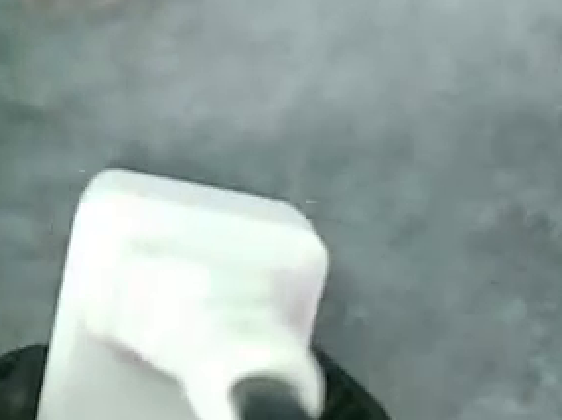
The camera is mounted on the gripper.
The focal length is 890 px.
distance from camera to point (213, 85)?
131 millimetres

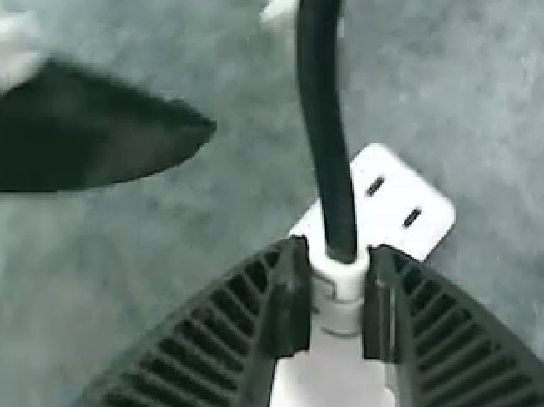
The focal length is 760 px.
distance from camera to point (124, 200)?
219 millimetres

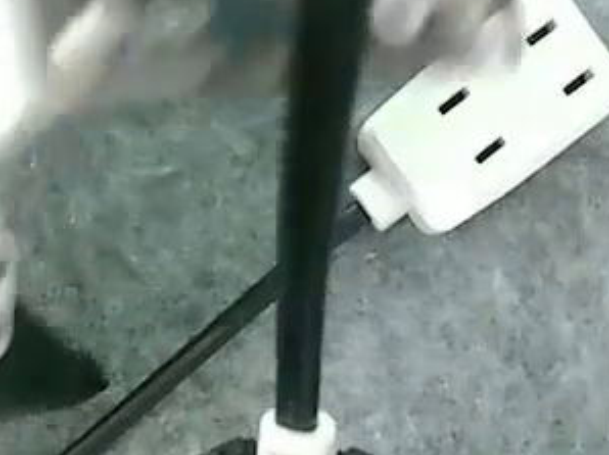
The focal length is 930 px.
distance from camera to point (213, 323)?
203 millimetres

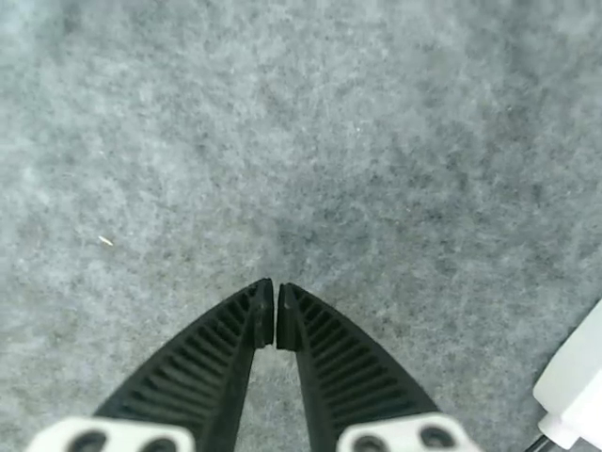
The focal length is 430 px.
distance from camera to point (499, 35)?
126 millimetres

